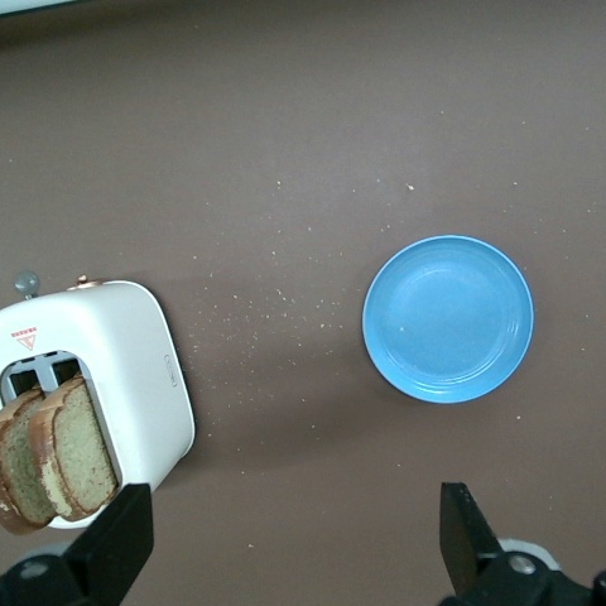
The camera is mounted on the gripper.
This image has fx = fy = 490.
- For alignment with the toaster at (99, 328), is a rightward move of the end effector required?
A: Yes
B: No
- B: No
- How far above or below the gripper's pointing line is the toaster at (99, 328) in the wrist camera image?
- Up 1.9 cm.
- Lateral offset direction of the slice at (70, 453) relative to the TCP: left or right?
A: left
B: right
- A: left
- Test item: indicate whether the bread at (9, 482) is located left or right of the gripper.
A: left
B: right
- A: left
- What's the distance from my viewpoint to the bread at (9, 482)?
A: 38.2 cm
B: 26.1 cm
C: 55.9 cm
- A: 38.2 cm
- how far is the slice at (70, 453) in front of gripper along the direction its pointing
A: 42.3 cm
B: 22.4 cm
- B: 22.4 cm
